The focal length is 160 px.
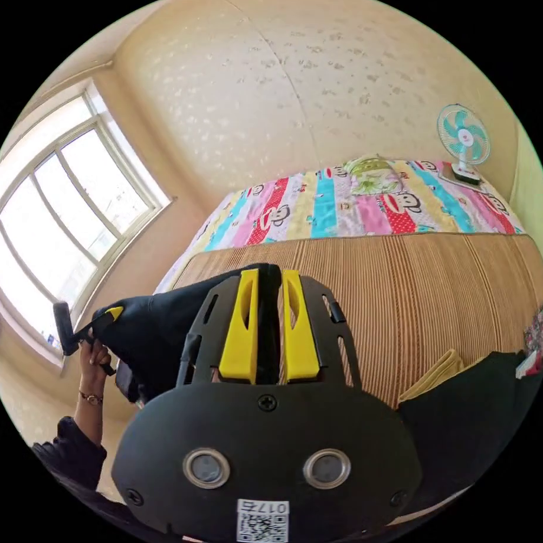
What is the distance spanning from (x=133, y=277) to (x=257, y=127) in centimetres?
156.4

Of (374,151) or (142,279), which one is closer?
(374,151)

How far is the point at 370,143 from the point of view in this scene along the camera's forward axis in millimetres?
750

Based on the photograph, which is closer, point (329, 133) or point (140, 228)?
point (329, 133)

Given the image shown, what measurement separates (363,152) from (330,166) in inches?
9.97

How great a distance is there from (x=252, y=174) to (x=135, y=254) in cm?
123.6

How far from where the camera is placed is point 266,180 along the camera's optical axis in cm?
124.3

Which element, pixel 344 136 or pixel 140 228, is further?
pixel 140 228

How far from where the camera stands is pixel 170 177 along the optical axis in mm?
1360

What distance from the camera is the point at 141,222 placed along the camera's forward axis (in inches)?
49.76

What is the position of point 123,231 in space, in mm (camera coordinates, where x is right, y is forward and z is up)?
(-1414, 1174, 401)

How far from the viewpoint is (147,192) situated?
1.299 metres

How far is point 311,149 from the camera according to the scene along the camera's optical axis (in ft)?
3.049

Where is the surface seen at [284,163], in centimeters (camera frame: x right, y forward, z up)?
(9.8, 108.2, 80.0)

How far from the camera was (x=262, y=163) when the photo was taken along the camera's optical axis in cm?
113.1

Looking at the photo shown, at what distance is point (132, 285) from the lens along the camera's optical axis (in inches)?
45.18

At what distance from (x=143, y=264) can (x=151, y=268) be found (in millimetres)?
87
